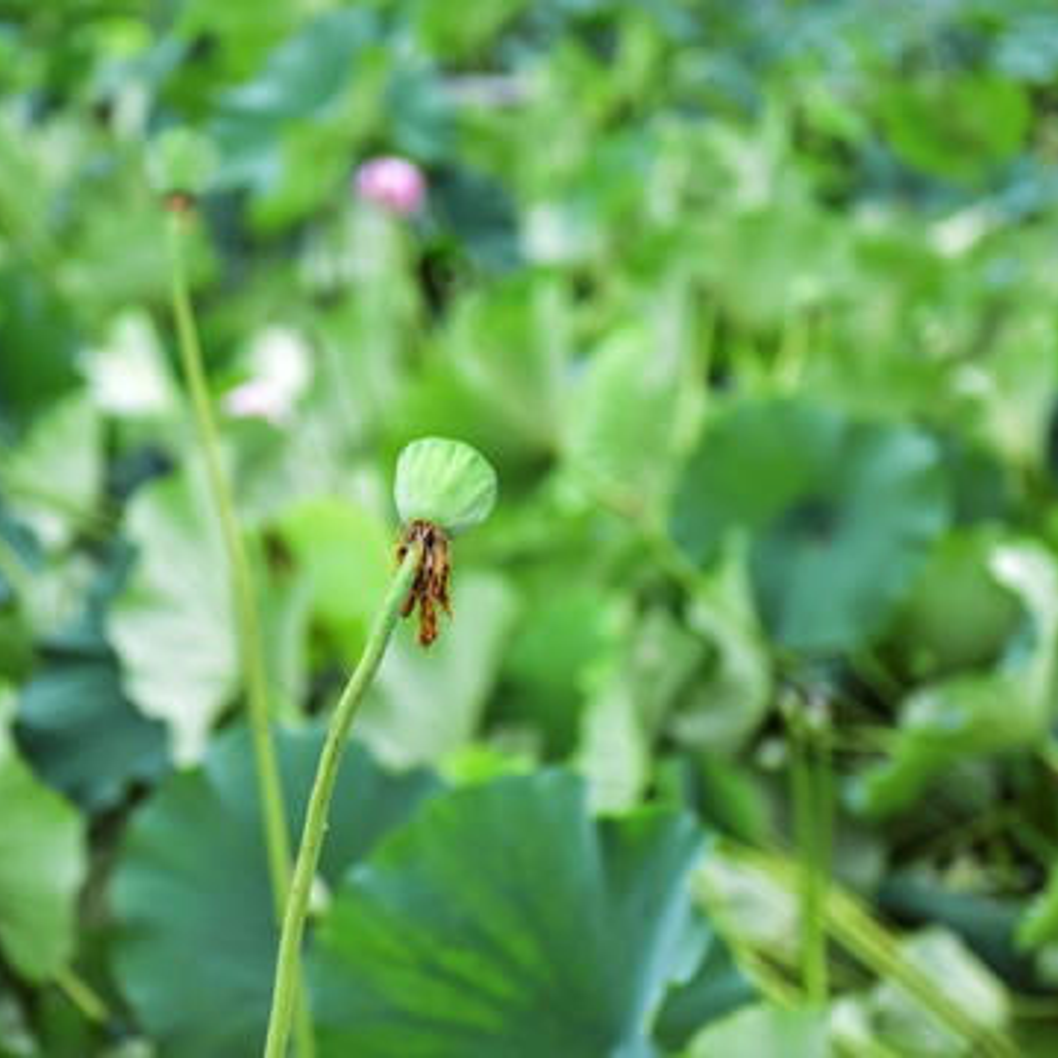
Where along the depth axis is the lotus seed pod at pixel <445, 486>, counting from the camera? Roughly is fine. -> Approximately 1.4 m.
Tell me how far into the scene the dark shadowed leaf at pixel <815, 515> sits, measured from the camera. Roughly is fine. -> About 2.5 m from the camera.
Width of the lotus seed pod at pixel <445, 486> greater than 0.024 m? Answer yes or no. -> Yes.
